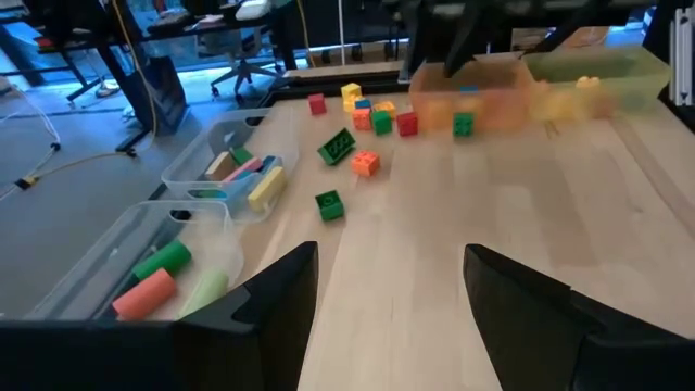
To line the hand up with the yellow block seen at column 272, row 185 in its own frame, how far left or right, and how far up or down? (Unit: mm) 127 mm left, then 101 mm down
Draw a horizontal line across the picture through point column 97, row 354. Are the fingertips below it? no
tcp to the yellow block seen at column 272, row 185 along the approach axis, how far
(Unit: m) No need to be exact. about 0.39 m
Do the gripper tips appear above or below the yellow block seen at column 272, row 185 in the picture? below
